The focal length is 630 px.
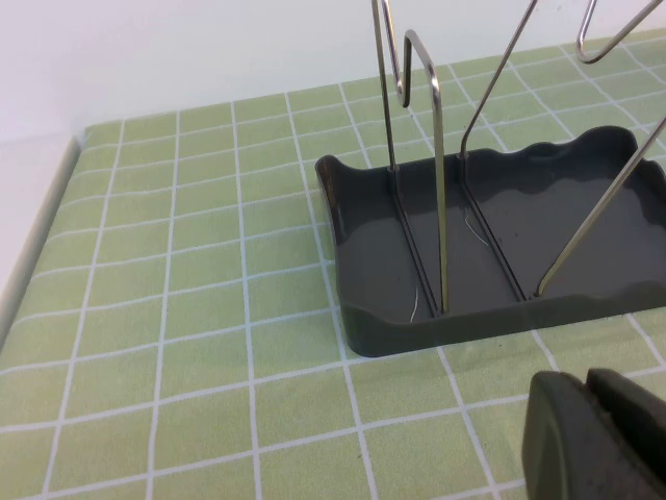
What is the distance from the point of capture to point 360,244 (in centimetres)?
39.7

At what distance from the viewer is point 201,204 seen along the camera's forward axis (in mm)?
454

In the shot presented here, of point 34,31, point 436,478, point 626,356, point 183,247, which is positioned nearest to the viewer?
point 436,478

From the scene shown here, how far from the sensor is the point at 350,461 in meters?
0.280

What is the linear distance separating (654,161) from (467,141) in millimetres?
133

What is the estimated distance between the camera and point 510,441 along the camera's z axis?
0.911ft

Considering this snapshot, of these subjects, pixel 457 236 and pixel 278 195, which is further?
pixel 278 195

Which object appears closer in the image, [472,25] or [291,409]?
[291,409]

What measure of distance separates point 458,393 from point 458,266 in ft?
0.304

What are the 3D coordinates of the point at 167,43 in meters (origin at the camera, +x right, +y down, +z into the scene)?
(-0.136, -0.182, 0.533)

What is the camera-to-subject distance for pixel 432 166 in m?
0.421

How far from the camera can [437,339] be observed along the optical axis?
32.1 centimetres

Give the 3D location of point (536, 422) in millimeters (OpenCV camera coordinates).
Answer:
(35, 28, 107)

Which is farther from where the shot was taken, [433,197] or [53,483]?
[433,197]

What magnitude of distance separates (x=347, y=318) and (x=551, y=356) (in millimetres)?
102

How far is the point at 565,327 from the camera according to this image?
323 mm

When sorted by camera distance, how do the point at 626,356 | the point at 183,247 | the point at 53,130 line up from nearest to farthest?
1. the point at 626,356
2. the point at 183,247
3. the point at 53,130

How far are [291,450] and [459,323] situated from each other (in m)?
0.103

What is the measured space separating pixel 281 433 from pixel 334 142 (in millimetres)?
268

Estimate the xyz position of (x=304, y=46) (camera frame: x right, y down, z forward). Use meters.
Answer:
(-0.021, -0.185, 0.549)

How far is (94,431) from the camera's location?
312mm

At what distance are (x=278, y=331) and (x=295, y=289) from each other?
35 millimetres

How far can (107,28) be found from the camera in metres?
0.519
